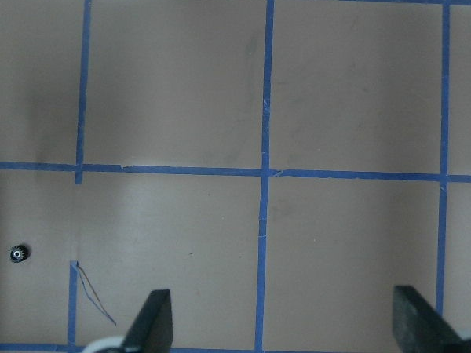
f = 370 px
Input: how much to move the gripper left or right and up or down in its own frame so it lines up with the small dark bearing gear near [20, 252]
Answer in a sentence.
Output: Aligning the claw with the small dark bearing gear near [20, 252] in gripper coordinates takes 31.7 centimetres left and 9.2 centimetres down.
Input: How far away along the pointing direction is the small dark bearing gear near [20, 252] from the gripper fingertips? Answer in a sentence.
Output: The small dark bearing gear near [20, 252] is 30.5 centimetres ahead.
